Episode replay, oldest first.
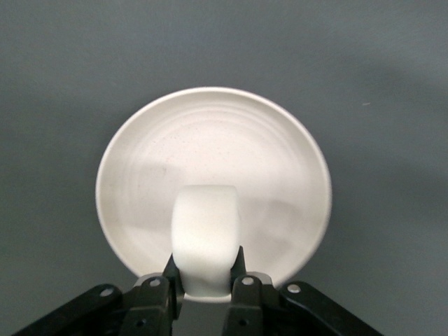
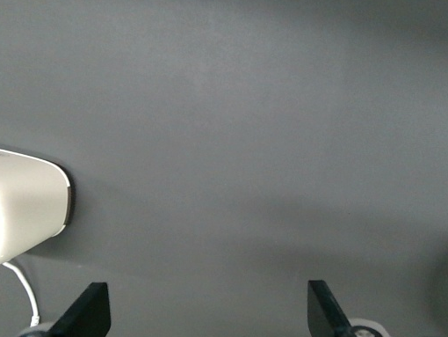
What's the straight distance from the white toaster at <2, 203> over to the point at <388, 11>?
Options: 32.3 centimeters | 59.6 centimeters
59.6 centimeters

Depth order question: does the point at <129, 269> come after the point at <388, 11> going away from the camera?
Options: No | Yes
Yes

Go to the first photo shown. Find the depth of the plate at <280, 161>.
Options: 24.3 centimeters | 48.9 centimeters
24.3 centimeters

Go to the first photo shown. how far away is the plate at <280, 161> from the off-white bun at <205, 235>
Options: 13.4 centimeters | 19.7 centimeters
13.4 centimeters

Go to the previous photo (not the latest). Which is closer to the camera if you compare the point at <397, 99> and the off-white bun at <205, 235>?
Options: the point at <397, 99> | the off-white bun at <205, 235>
the off-white bun at <205, 235>

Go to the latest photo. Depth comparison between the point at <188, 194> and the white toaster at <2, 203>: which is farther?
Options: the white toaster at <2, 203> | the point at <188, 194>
the point at <188, 194>

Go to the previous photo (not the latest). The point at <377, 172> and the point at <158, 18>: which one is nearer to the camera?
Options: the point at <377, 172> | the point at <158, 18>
the point at <158, 18>

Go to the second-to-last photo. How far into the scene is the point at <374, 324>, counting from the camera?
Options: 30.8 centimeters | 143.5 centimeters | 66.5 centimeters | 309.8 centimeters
30.8 centimeters

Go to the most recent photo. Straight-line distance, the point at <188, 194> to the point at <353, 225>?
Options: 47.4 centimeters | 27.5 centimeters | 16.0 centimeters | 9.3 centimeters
27.5 centimeters

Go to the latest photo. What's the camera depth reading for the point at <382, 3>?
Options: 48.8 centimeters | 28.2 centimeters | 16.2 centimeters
48.8 centimeters

